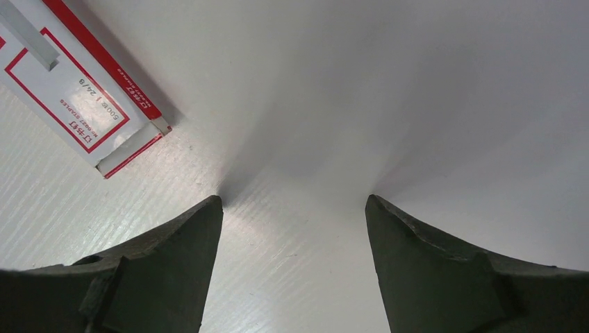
Quick sanity check: is the white-and-red box at 85,96 closer than 20 centimetres to the end effector tips?
A) Yes
B) No

A

